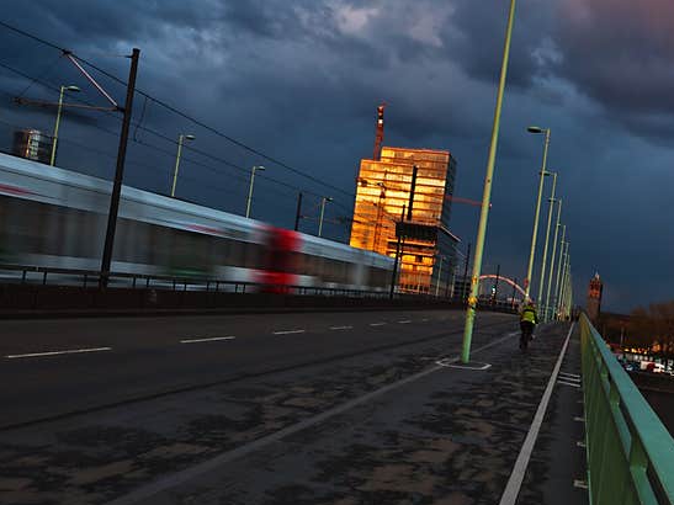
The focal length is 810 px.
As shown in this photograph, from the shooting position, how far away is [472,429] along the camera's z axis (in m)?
10.5

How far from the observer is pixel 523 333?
1056 inches

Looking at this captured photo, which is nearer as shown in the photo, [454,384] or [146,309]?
[454,384]

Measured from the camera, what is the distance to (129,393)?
10816mm

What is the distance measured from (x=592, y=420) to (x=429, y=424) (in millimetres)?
1977

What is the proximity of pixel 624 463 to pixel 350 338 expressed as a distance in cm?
2142

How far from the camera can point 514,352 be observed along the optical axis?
26308mm

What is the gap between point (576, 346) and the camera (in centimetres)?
3474

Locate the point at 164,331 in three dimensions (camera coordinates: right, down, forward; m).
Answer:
(-4.58, 2.11, 21.23)

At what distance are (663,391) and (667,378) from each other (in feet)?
14.7

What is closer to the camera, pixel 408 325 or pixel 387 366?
pixel 387 366

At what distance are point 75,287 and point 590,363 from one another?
16.7 metres

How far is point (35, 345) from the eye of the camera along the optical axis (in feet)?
49.6

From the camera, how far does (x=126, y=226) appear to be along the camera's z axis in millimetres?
29507

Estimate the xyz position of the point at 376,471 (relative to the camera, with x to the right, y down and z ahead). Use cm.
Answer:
(37, 205, 757)

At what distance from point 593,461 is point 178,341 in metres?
12.5

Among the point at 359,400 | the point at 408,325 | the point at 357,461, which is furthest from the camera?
the point at 408,325

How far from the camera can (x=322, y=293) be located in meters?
53.6

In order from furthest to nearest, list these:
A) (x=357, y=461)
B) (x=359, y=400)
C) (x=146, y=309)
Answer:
(x=146, y=309) → (x=359, y=400) → (x=357, y=461)

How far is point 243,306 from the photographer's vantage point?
119 feet

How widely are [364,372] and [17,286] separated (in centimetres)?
1122

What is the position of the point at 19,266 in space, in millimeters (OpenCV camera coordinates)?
(-9462, 411, 23542)
